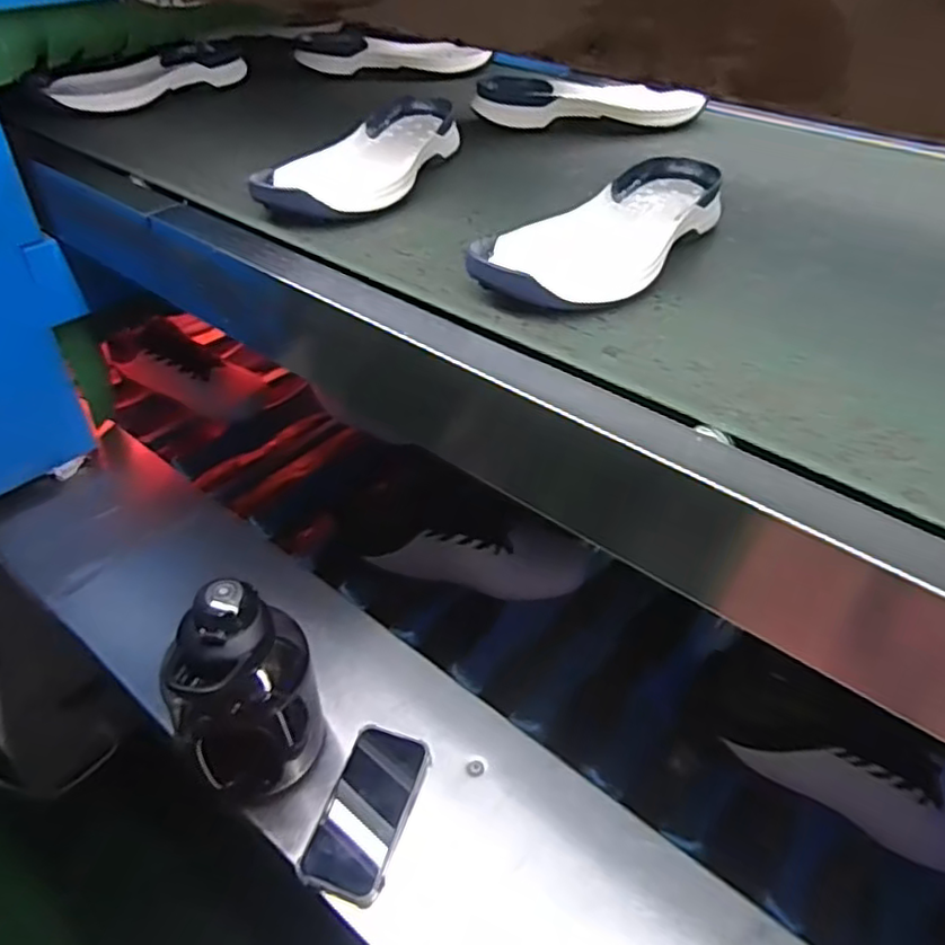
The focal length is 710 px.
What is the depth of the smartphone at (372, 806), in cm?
67.8
